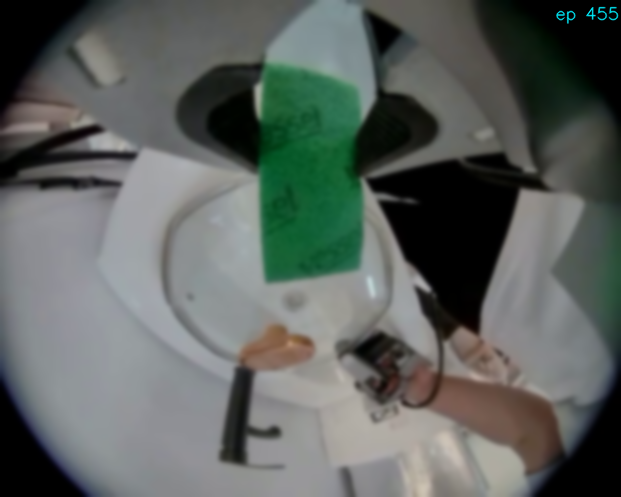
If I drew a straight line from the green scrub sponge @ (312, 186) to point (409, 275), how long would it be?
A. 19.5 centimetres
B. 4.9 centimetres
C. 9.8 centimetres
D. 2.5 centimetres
A

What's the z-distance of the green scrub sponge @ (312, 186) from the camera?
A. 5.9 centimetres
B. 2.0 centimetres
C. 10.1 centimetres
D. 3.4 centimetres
C

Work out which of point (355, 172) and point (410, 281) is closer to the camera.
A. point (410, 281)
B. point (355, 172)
B

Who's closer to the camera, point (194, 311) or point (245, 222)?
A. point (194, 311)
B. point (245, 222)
A

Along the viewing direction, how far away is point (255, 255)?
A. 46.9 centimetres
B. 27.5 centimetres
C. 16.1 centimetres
B

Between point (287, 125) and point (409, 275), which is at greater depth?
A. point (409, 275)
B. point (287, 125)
A

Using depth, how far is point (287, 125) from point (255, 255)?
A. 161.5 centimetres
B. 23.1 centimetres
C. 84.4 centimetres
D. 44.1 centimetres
B

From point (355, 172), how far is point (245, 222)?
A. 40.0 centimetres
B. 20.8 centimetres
B

